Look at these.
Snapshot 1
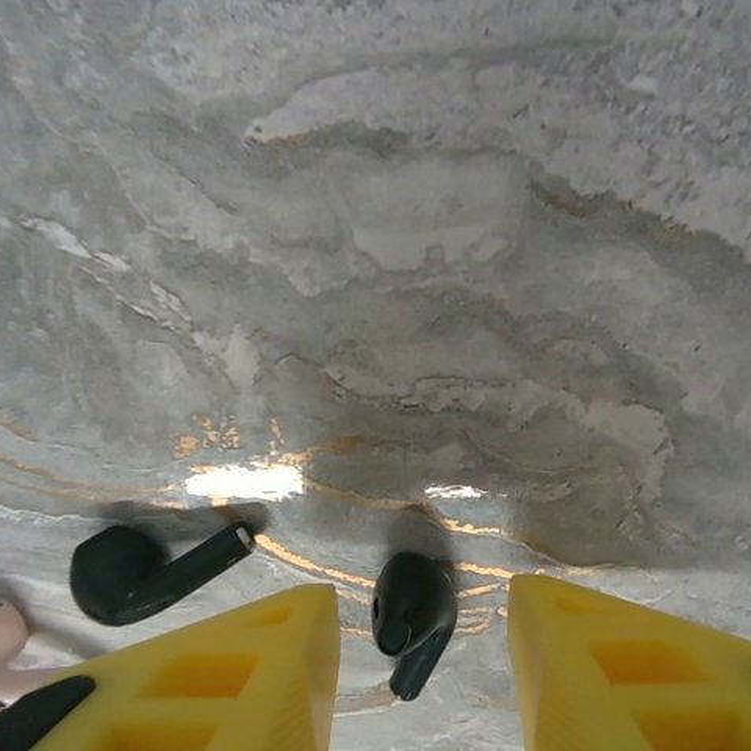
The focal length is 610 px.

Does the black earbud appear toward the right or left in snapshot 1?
Left.

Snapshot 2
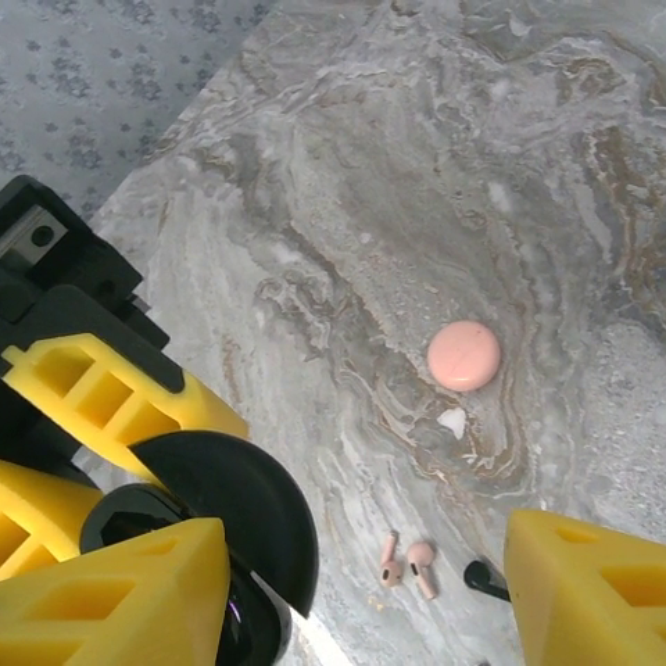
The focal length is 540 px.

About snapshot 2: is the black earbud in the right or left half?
Right.

